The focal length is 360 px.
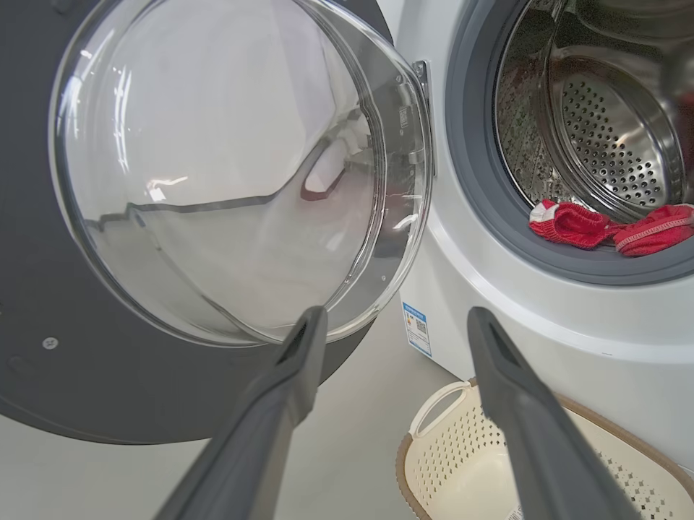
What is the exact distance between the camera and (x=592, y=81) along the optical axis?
1.926 ft

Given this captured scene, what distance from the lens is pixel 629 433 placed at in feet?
1.165

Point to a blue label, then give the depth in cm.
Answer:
[417,328], 67.5 cm

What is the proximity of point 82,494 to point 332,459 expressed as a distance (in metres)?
0.424

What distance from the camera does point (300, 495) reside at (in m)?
0.525

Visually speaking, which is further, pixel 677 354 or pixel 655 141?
pixel 655 141

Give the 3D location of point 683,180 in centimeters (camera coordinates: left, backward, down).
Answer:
(-53.9, -51.9, -13.2)

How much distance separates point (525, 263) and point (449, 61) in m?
0.248

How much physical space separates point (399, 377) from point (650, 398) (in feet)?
1.449

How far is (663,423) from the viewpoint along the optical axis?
1.048 feet

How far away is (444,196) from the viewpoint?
0.487 metres

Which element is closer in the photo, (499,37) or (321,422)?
(499,37)

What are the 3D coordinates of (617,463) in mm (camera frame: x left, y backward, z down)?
(-319, -369, 241)

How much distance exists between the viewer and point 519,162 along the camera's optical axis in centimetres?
62.6

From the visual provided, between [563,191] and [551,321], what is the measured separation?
0.346 metres

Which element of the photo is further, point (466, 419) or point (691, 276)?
point (466, 419)

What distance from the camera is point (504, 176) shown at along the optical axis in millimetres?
471

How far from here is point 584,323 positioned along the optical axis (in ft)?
1.227
